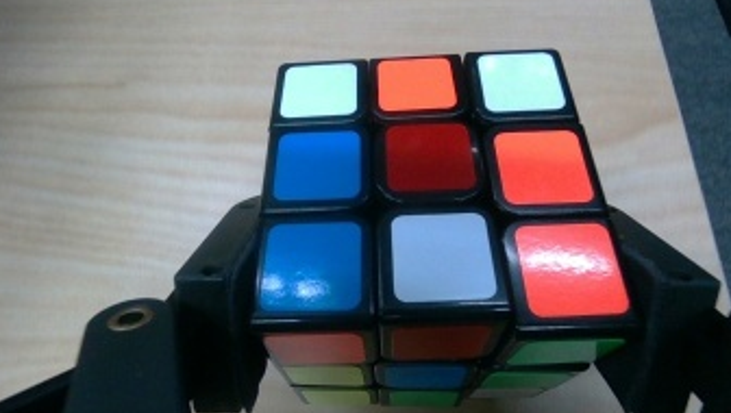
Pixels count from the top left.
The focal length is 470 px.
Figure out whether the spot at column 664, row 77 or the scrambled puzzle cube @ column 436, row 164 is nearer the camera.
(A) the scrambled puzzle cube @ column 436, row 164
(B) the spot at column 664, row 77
A
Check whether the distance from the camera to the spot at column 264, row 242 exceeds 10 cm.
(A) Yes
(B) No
B
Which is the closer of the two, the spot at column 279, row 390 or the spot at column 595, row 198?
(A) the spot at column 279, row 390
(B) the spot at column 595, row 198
B
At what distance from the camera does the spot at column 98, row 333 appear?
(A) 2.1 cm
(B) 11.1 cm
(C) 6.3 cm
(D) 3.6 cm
C
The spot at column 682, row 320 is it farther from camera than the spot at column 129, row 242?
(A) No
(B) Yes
A
